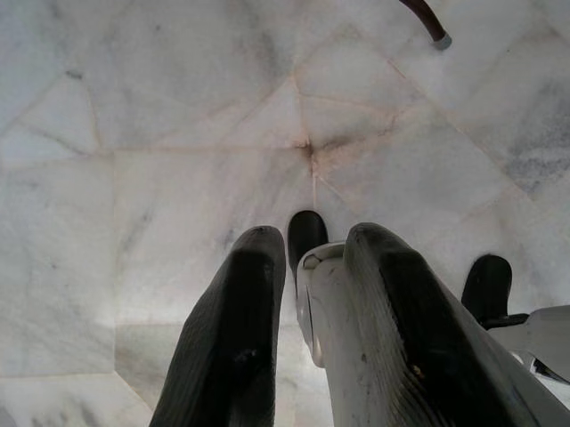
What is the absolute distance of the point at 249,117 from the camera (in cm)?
65.1

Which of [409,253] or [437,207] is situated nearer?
[409,253]

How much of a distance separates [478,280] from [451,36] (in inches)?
17.26

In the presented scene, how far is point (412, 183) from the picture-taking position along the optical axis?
64.1 cm

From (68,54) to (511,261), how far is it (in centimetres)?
88.7

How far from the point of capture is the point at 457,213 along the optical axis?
0.636 meters

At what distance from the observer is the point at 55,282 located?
65.9cm

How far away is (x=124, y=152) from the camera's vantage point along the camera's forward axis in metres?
0.656

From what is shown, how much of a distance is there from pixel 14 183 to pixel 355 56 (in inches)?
26.29

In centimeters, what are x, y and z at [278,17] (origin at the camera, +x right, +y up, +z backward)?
(-1.7, 35.9, -65.5)

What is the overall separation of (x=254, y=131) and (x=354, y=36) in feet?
0.821

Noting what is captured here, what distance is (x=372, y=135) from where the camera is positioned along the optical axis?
64.5cm

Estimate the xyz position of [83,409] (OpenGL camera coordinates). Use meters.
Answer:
(-0.369, -0.354, -0.650)

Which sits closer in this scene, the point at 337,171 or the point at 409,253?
the point at 409,253

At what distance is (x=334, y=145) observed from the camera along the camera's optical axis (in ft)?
2.122

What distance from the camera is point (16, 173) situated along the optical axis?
2.179ft

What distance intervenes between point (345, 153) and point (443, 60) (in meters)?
0.245

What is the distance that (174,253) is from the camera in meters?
0.650

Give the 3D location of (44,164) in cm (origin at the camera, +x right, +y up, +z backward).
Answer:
(-44.7, 9.2, -66.2)

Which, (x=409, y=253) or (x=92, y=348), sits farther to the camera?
(x=92, y=348)

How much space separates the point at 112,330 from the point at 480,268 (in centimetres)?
66.3
